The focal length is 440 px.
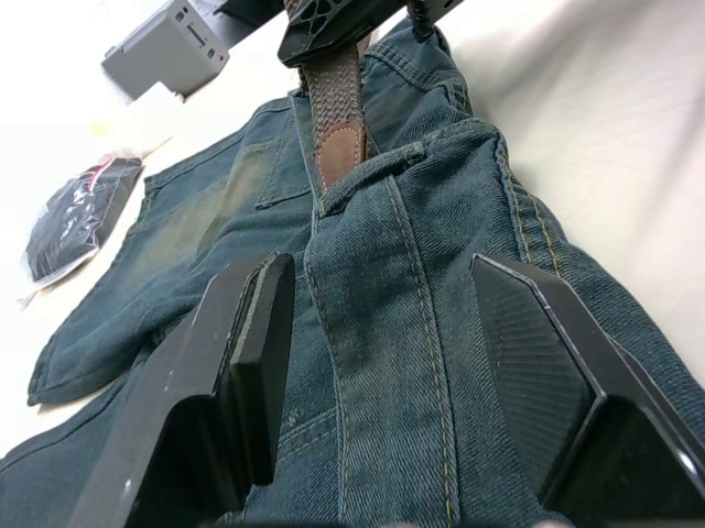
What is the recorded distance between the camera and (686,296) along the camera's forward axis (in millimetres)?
120

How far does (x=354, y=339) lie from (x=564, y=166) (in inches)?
4.36

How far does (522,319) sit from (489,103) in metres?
0.189

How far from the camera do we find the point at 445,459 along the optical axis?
0.121 meters

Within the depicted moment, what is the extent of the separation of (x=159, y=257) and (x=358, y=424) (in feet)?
0.929

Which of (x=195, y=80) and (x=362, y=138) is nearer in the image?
(x=362, y=138)

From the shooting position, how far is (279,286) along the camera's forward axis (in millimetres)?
77

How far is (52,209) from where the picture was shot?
0.542 m

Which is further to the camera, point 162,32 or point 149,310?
point 162,32

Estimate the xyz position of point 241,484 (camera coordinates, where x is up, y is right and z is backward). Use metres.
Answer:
(-0.034, -0.016, -0.065)

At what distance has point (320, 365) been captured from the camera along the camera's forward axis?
0.561 feet

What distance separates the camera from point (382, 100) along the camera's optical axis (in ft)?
0.878

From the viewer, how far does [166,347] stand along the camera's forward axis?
0.205 feet

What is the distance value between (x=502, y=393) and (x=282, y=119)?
0.357m

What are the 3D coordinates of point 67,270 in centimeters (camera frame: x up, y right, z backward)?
(-0.9, -32.1, -48.7)

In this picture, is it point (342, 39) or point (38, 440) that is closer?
point (342, 39)

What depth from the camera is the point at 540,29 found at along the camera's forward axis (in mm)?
244

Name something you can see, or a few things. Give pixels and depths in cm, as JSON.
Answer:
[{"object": "braided belt", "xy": [336, 109], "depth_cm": 22.2}]
